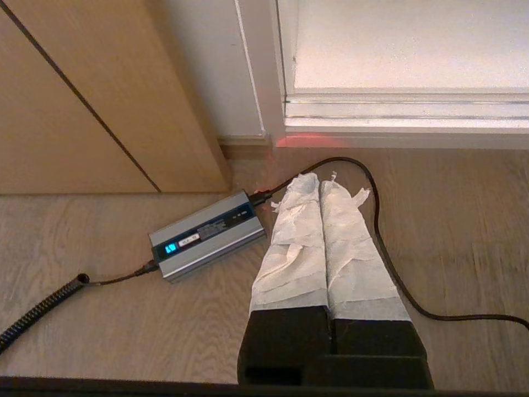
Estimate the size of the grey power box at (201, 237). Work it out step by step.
Actual span: about 20.8 cm
Opposite edges: (156, 260), (254, 211)
Span in pixels = sqrt((254 - 156)^2 + (260 - 211)^2) = 110 px
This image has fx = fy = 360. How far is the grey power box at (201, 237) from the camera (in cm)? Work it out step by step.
Depth = focal length * actual span / span in pixels = 360 * 20.8 / 110 = 68.1 cm
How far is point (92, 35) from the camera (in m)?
0.418
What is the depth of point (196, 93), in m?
0.548
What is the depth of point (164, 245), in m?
0.696
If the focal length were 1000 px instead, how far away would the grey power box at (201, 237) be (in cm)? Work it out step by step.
Depth = focal length * actual span / span in pixels = 1000 * 20.8 / 110 = 189.1 cm
